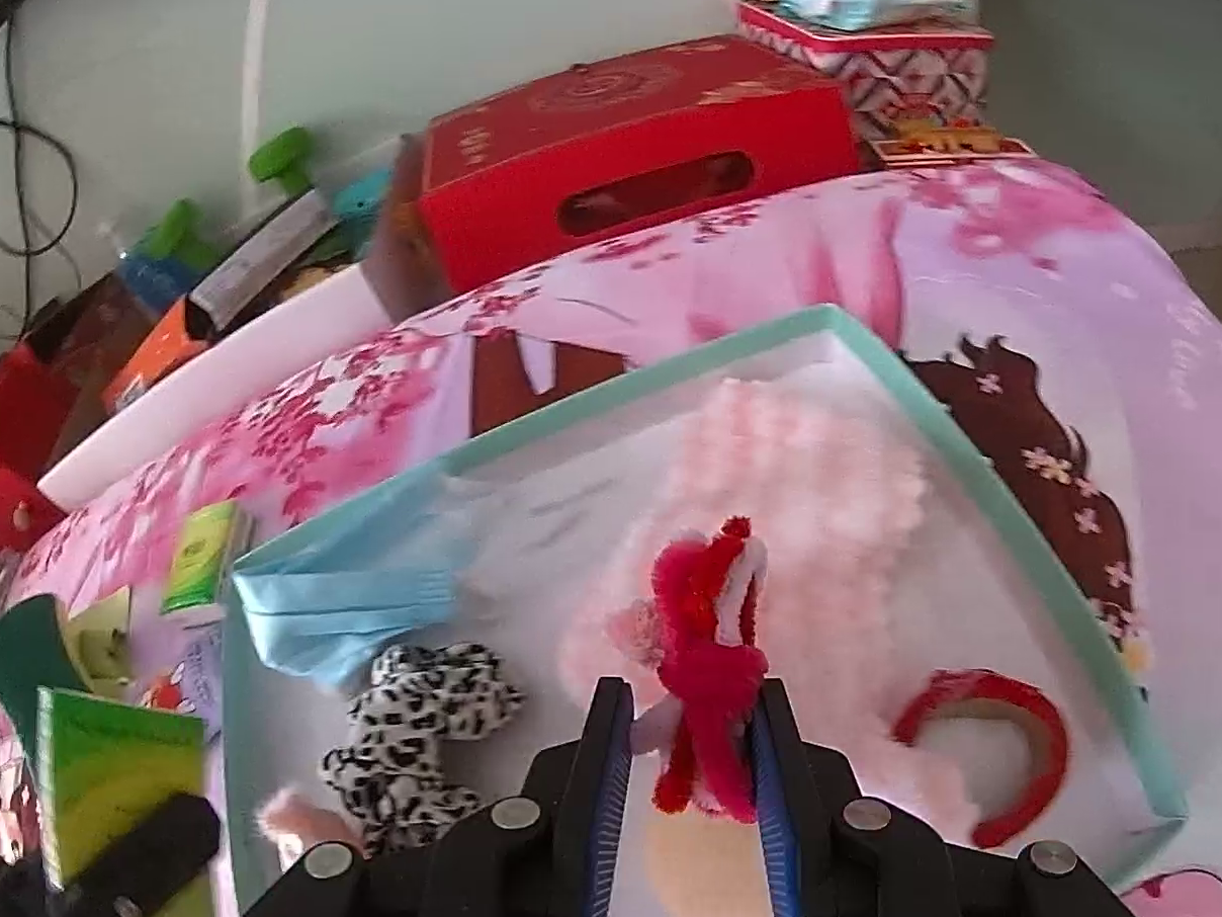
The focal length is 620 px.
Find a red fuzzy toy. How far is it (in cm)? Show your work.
Location: (696, 634)
Edges: (687, 535), (692, 800)
Size in the image = sqrt((692 - 687)**2 + (800 - 535)**2) = 265 px
True size ~ 5.2 cm
Distance from the camera = focal length * true size / size in the image = 620 * 5.2 / 265 = 12.2 cm
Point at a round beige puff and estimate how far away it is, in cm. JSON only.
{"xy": [707, 871], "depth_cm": 16.0}
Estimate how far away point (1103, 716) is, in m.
0.15
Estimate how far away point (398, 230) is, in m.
0.42
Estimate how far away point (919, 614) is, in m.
0.19
